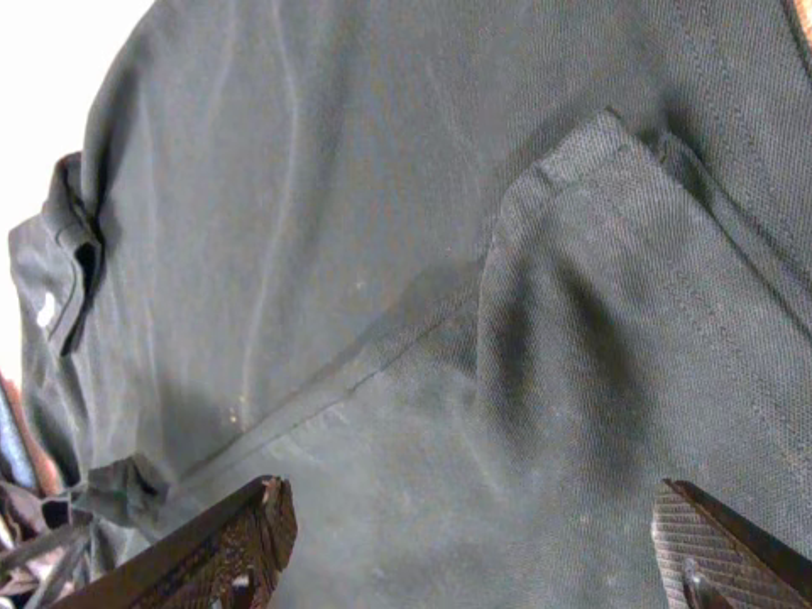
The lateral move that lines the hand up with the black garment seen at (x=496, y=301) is 0.7 centimetres right.
